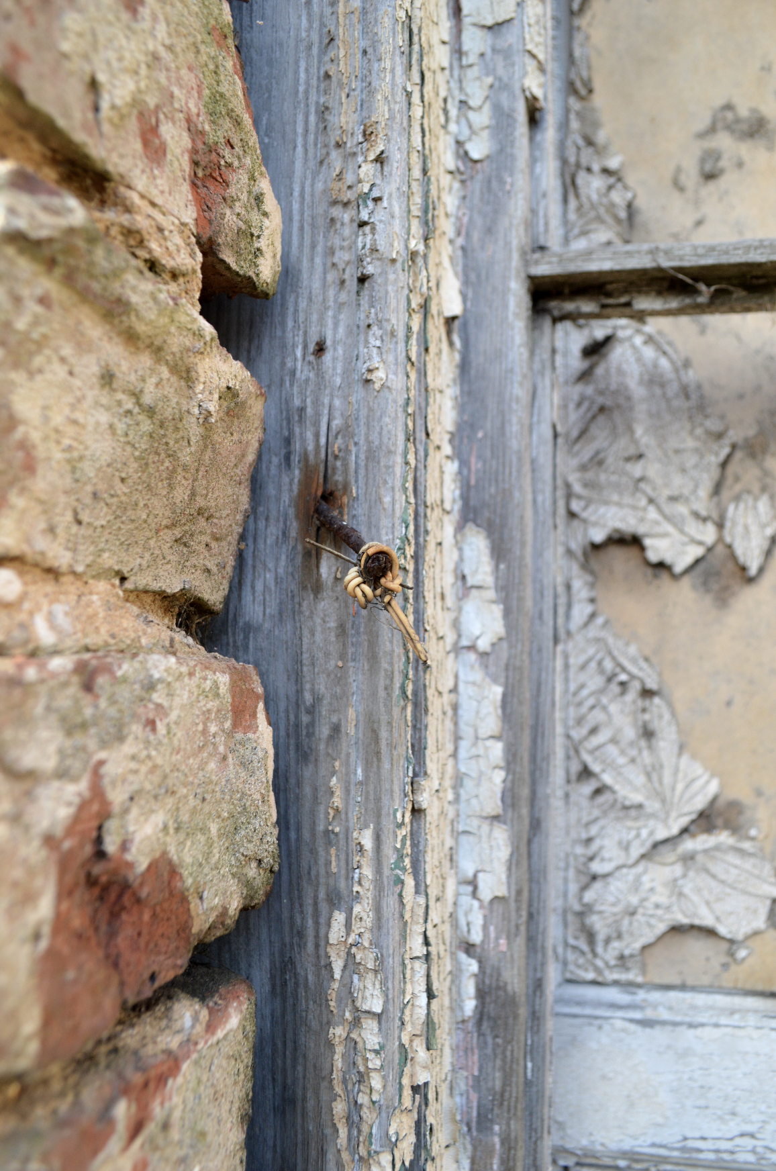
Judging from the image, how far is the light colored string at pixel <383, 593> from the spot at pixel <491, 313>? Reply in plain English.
The Euclidean distance from the light colored string at pixel <383, 593> to the spot at pixel <491, 313> measures 12.3cm.
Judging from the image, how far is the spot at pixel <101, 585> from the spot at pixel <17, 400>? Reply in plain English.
The Euclidean distance from the spot at pixel <101, 585> to the spot at pixel <17, 400> measures 4.3cm.
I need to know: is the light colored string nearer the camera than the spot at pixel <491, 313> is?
Yes.
